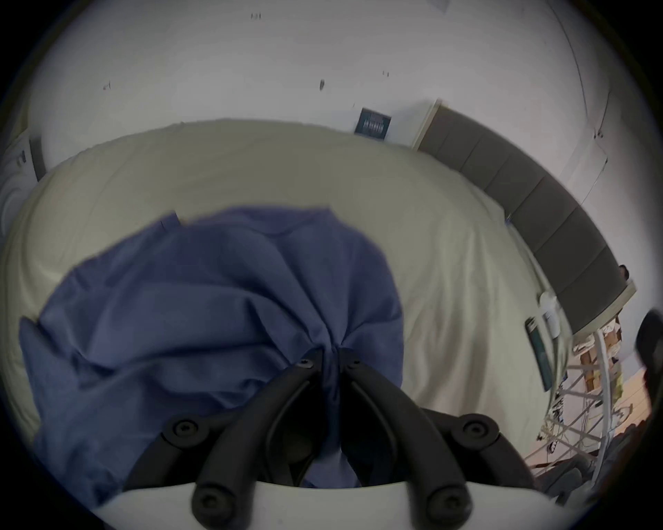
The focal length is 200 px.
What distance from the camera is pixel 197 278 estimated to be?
12.4 centimetres

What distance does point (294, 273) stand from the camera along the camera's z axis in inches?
5.37

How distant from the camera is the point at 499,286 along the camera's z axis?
0.278 m

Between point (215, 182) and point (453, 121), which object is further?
point (453, 121)

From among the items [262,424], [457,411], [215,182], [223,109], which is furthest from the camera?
[223,109]

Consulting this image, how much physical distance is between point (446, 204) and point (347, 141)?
305 mm

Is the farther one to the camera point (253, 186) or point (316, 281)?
point (253, 186)

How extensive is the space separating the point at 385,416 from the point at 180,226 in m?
0.202

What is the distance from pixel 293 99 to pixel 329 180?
65.7cm

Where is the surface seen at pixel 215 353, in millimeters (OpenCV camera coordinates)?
(-76, 58, 105)

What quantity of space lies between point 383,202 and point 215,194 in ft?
0.815

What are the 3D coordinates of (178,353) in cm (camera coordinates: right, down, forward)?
(-10.3, 5.9, 9.7)

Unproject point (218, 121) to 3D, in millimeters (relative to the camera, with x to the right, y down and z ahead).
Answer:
(-316, -403, 389)

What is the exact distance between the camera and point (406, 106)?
0.741 m

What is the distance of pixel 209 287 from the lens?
0.388 ft

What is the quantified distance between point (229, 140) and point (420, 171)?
1.589ft

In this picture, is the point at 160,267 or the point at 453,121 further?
the point at 453,121

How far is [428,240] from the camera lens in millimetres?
278

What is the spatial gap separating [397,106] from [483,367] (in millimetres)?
1095

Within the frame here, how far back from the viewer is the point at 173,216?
0.155 m

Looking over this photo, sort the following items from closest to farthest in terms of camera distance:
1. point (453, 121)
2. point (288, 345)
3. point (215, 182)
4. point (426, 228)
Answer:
point (288, 345), point (215, 182), point (426, 228), point (453, 121)

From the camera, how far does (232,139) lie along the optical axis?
0.318 metres

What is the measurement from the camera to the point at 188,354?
99 mm
